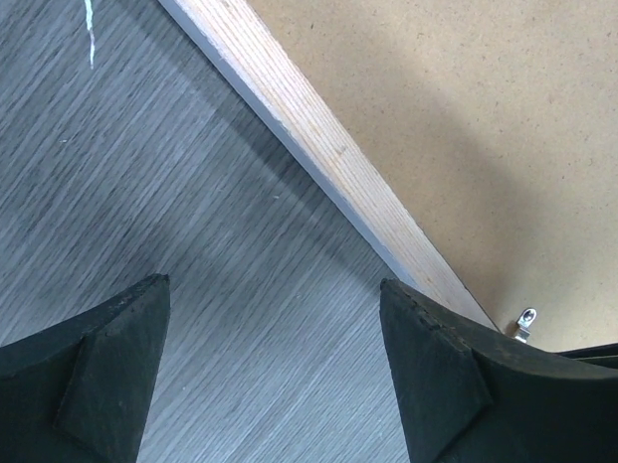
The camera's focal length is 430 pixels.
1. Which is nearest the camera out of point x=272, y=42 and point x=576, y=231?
point x=272, y=42
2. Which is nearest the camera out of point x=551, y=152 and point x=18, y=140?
point x=18, y=140
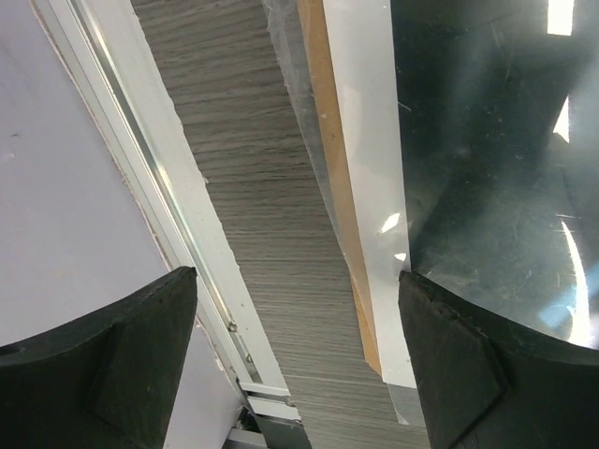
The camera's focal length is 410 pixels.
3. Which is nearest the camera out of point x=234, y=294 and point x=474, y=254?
point x=474, y=254
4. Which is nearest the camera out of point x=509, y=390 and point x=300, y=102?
point x=509, y=390
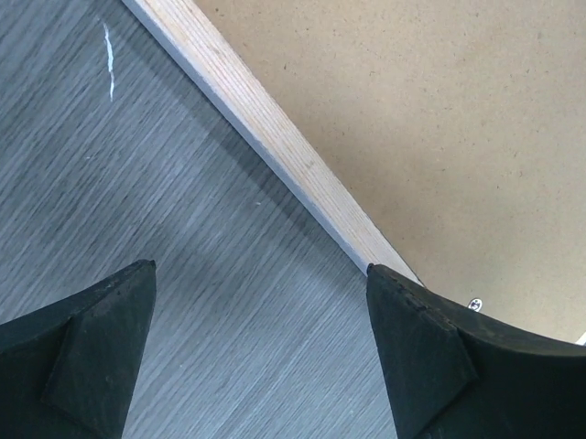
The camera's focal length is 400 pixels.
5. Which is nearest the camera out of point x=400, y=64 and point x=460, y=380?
point x=460, y=380
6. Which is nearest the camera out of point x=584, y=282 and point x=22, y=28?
point x=22, y=28
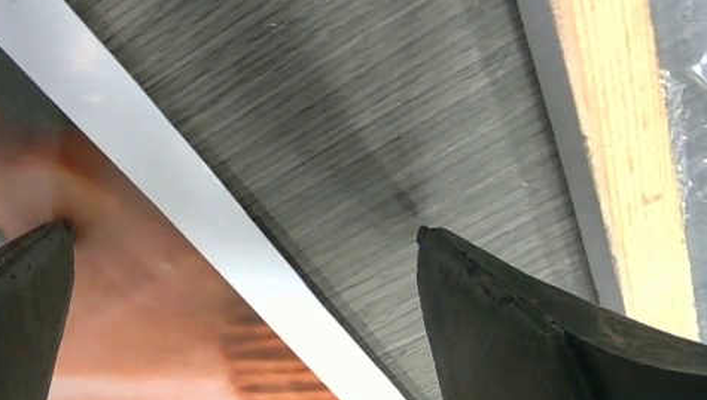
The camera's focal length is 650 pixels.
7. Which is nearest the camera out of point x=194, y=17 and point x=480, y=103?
point x=194, y=17
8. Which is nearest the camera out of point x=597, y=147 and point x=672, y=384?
point x=672, y=384
